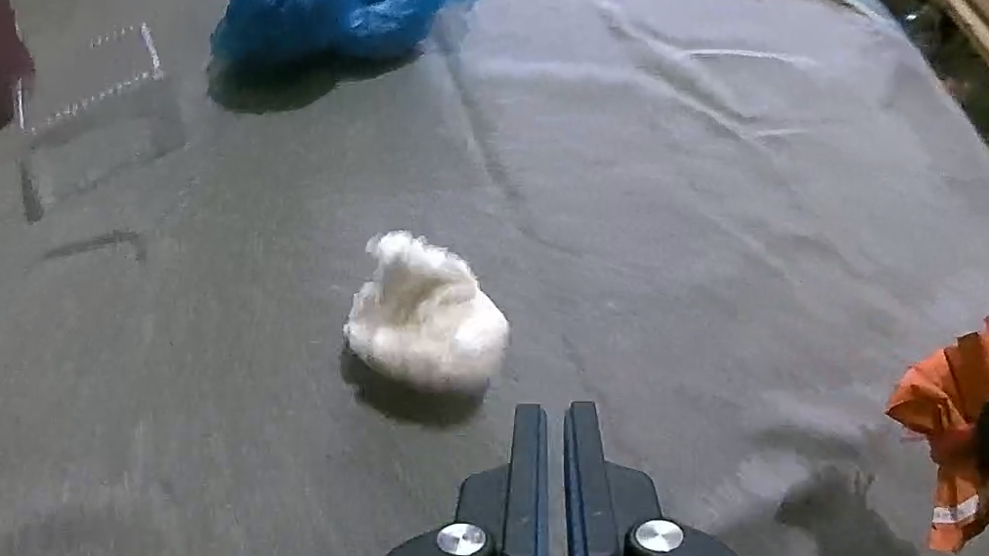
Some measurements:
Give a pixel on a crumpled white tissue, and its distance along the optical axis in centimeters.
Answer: [429, 324], 18 centimetres
